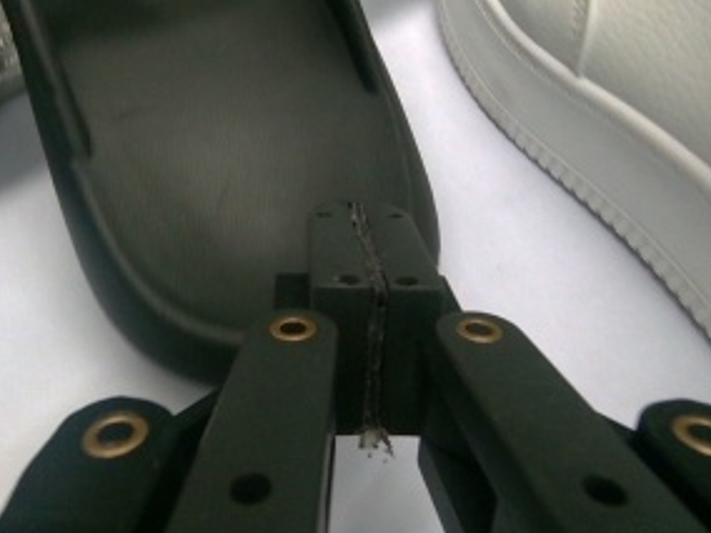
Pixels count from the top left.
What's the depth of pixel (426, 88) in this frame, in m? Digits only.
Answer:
0.19
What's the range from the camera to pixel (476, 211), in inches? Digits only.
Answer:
6
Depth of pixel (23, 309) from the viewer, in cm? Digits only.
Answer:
14
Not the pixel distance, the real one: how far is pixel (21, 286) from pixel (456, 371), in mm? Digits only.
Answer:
124
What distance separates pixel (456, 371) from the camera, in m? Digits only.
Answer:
0.07
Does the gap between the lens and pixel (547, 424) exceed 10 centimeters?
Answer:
No.
